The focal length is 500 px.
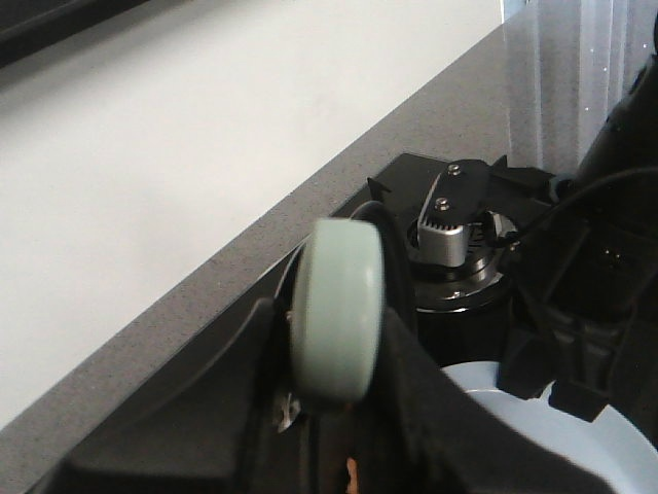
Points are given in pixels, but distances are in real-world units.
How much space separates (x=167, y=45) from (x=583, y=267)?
1.532 ft

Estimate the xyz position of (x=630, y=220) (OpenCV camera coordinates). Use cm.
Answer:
(13.7, -0.2, 23.1)

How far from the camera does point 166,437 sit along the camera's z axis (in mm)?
62

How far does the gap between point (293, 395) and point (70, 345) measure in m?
0.544

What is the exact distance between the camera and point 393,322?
109 millimetres

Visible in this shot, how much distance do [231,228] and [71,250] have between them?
20.3 centimetres

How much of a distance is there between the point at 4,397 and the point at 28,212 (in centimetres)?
19.9

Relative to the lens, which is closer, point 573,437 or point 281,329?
point 281,329

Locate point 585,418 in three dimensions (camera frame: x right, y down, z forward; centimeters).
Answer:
(11.9, 9.0, 23.7)

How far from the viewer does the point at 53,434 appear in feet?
1.657

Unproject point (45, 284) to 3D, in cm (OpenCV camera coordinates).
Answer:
(-29.2, 6.2, 52.3)

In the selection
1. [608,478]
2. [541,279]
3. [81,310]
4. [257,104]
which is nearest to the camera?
[541,279]

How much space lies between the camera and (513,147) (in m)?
0.676

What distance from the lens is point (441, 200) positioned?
10.37 inches

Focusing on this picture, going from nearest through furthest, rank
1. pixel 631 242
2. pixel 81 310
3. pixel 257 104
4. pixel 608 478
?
1. pixel 631 242
2. pixel 608 478
3. pixel 81 310
4. pixel 257 104

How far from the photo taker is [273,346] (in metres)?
0.104

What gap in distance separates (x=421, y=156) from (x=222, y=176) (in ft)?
0.905

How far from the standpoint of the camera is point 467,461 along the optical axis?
6.0cm

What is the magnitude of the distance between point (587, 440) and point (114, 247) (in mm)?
484

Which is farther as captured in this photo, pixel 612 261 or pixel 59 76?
pixel 59 76

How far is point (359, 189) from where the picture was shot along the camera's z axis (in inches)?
27.39

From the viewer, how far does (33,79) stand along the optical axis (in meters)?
0.461

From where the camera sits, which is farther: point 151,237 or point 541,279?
point 151,237
